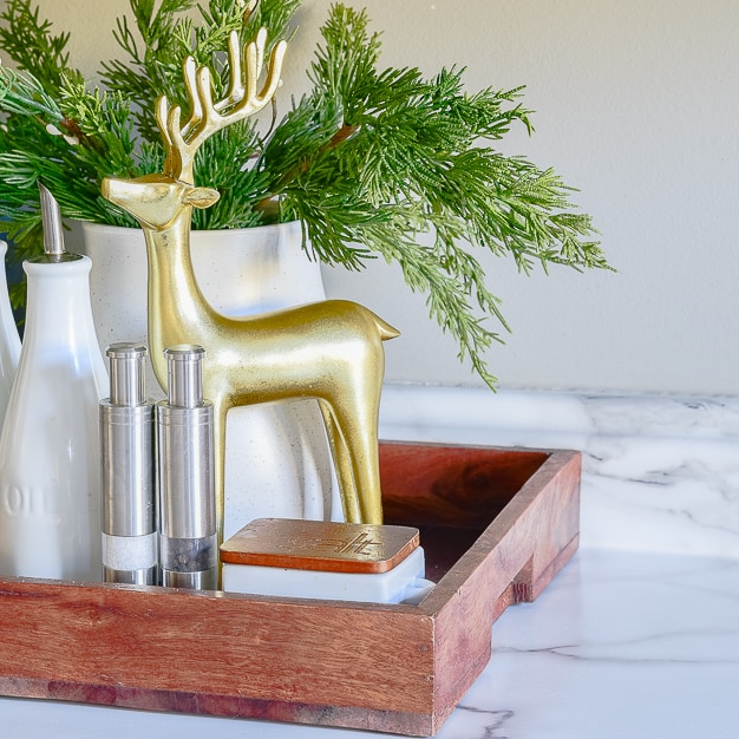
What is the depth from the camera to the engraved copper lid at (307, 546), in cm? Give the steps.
Opposite edges: (228, 539), (412, 552)
Real size parallel to the image plane ≈ 11.0 cm
Size in the image = sqrt((412 - 228)^2 + (552 - 539)^2) = 184 px
Focal length ≈ 2600 px
Depth = focal length * real size / size in the image = 2600 * 11.0 / 184 = 155.4 cm
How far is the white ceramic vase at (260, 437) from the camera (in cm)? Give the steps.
Opposite edges: (224, 230), (224, 536)
Real size parallel to the image plane ≈ 19.8 cm
Size in the image = 536 - 230 = 306 px
Depth = focal length * real size / size in the image = 2600 * 19.8 / 306 = 168.2 cm
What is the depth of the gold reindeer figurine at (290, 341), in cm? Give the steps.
Opposite edges: (186, 58), (368, 524)
Real size parallel to the image plane ≈ 31.2 cm
Size in the image = sqrt((368 - 186)^2 + (524 - 58)^2) = 500 px
Depth = focal length * real size / size in the image = 2600 * 31.2 / 500 = 162.2 cm
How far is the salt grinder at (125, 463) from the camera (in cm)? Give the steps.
Opposite edges: (127, 343), (130, 583)
Real size parallel to the image plane ≈ 14.4 cm
Size in the image = sqrt((130 - 127)^2 + (583 - 343)^2) = 240 px
Depth = focal length * real size / size in the image = 2600 * 14.4 / 240 = 156.0 cm
